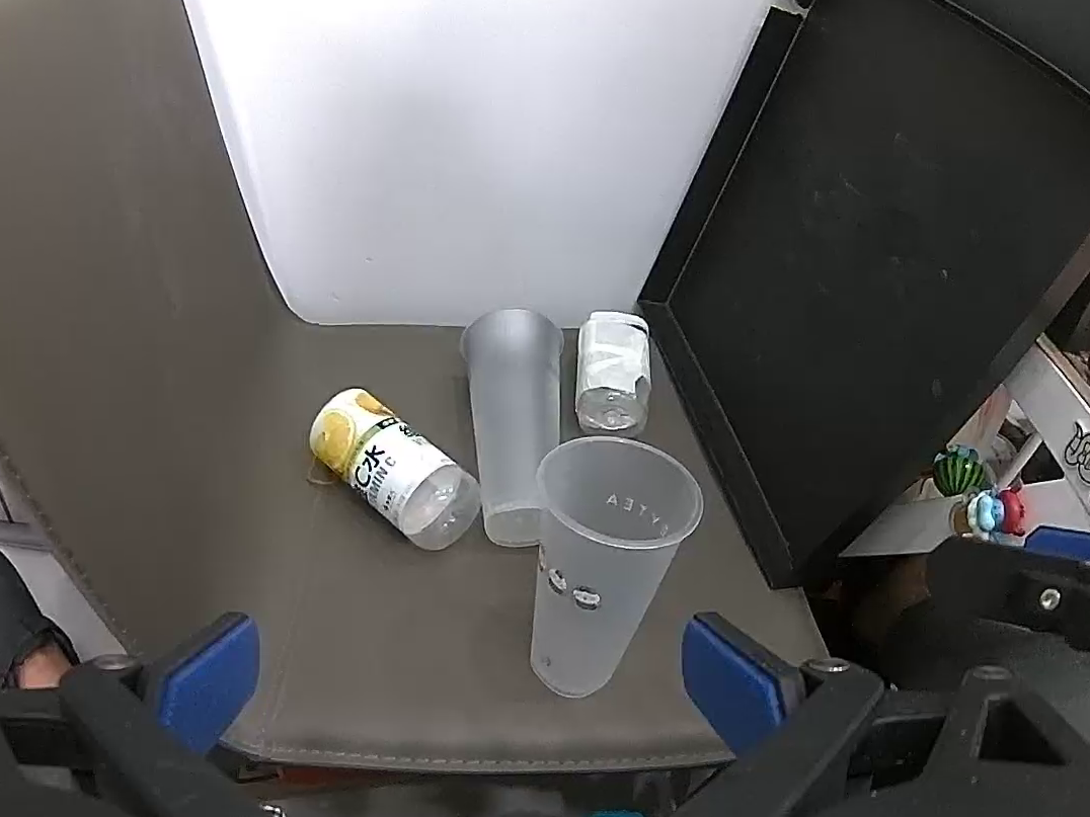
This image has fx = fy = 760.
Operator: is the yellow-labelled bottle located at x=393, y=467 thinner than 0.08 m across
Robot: Yes
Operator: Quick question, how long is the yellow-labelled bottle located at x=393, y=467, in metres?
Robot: 0.132 m
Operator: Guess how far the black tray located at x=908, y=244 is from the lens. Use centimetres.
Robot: 44.2 cm
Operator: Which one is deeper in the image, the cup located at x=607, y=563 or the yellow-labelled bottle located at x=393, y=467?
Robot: The yellow-labelled bottle
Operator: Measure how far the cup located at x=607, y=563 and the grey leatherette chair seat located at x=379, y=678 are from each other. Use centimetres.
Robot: 17.5 cm
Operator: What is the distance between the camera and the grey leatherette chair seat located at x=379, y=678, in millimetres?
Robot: 445 mm
